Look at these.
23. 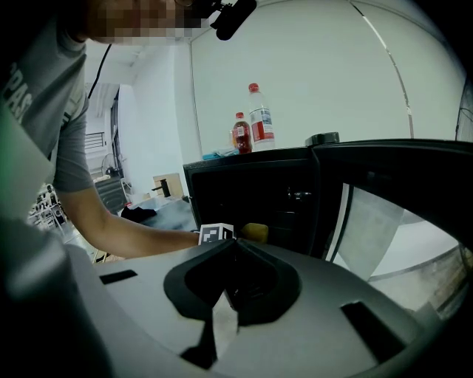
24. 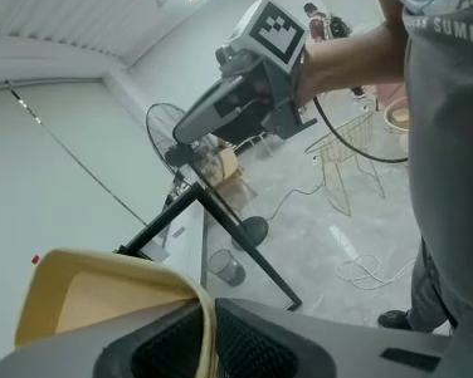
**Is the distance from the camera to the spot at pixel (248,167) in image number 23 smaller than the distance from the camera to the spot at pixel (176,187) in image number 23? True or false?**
True.

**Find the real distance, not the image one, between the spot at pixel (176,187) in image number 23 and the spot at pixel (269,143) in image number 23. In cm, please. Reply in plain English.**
Best guess: 87.9 cm.

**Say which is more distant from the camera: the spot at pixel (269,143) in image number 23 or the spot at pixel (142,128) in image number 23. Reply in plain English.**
The spot at pixel (142,128) in image number 23 is farther.

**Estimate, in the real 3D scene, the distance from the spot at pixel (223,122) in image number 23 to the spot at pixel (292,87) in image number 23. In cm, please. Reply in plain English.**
Approximately 53.7 cm.

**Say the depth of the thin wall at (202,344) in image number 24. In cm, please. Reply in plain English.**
8.9 cm.

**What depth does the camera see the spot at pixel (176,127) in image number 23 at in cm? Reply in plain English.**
It's roughly 75.5 cm from the lens.

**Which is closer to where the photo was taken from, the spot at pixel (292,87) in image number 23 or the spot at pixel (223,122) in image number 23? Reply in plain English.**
The spot at pixel (292,87) in image number 23 is in front.

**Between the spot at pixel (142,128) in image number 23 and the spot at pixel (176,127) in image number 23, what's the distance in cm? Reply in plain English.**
Approximately 77.5 cm.

